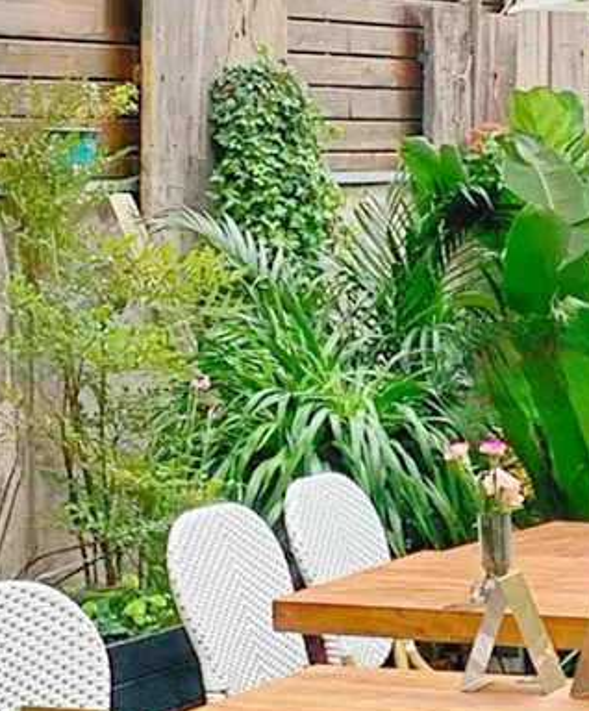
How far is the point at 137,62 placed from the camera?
858 centimetres

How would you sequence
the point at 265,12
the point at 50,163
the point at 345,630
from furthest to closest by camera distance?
the point at 265,12, the point at 50,163, the point at 345,630

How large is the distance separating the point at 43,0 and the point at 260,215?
107 cm

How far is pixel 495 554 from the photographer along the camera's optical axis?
199 inches

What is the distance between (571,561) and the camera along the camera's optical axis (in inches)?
238

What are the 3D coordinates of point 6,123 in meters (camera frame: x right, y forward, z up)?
(-0.81, 7.72, 0.65)

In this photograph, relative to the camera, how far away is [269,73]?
8.92m

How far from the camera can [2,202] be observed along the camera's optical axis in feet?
25.1

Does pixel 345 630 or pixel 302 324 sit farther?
pixel 302 324

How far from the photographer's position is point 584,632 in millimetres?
5122

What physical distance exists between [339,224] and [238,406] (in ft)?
4.18

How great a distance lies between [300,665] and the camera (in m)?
5.77

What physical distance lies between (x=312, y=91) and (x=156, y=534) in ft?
8.49

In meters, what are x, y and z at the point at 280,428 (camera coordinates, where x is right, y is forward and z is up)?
(-0.04, 7.86, -0.21)

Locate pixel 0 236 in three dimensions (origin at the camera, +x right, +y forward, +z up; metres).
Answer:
(-0.83, 7.80, 0.34)

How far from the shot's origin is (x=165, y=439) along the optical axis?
7835 millimetres

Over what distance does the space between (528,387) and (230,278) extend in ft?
3.73

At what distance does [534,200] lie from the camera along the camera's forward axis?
7589 mm

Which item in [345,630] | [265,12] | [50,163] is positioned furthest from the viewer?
[265,12]

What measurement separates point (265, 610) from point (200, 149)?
11.1 feet

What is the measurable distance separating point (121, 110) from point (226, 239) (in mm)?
709

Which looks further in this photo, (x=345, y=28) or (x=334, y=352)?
(x=345, y=28)

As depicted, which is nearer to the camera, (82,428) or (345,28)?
(82,428)
